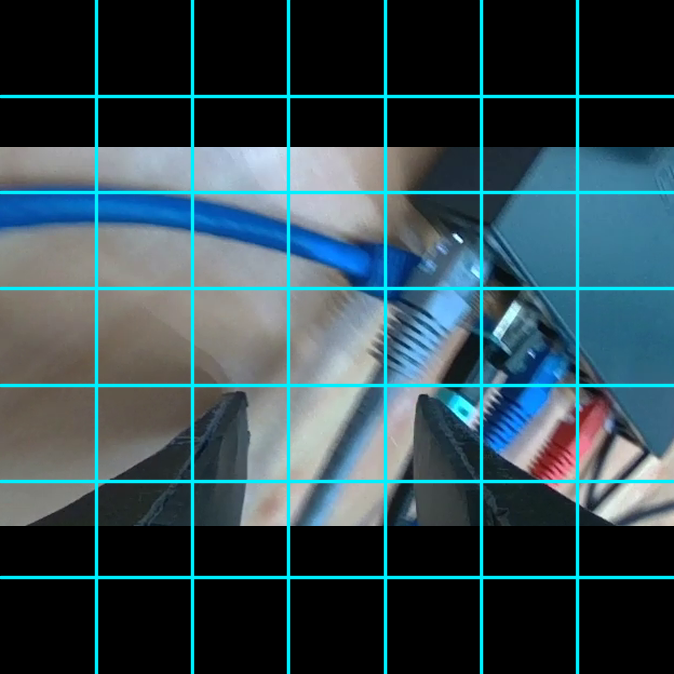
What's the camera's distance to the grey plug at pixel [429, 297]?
0.152 m

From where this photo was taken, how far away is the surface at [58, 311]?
0.119 m

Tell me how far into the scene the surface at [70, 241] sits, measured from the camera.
0.116 m

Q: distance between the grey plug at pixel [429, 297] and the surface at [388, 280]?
0.010 m

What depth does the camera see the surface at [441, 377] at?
0.190 m

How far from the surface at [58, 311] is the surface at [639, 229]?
0.140 m

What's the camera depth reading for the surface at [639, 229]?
0.178 m

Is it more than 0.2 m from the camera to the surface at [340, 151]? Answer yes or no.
No

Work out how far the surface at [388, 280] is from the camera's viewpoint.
0.155 m

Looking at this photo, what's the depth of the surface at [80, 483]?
0.136 m

